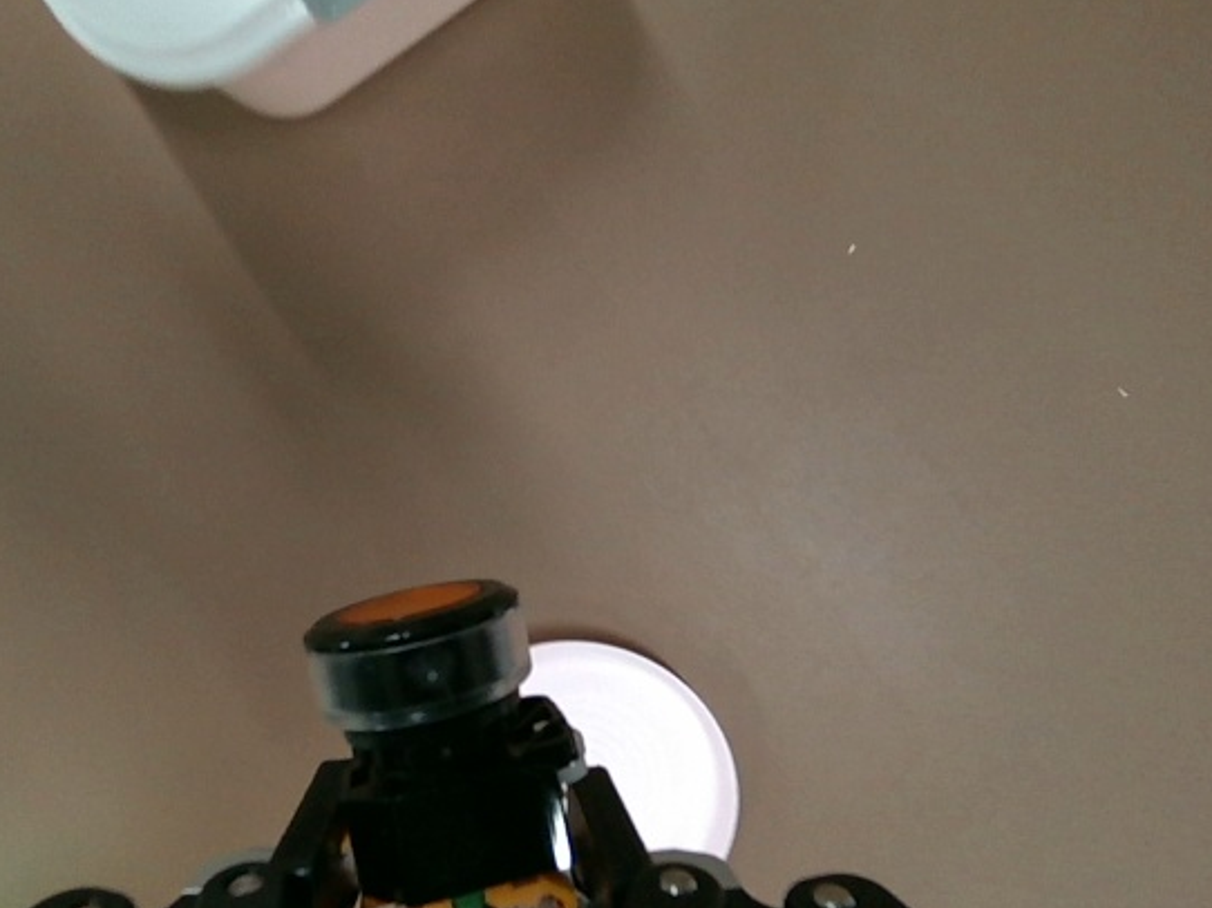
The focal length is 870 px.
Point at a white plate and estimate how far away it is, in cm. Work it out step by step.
Pixel: (645, 723)
Opposite edges: (570, 643), (730, 844)
Span in pixels = √((730 − 570)² + (844 − 643)²) = 257 px
Real span ≈ 14.7 cm
Depth = focal length × real span ÷ span in pixels = 870 × 14.7 ÷ 257 = 49.8 cm
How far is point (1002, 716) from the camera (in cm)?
48.9
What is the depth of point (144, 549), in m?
0.519
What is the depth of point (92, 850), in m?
0.541
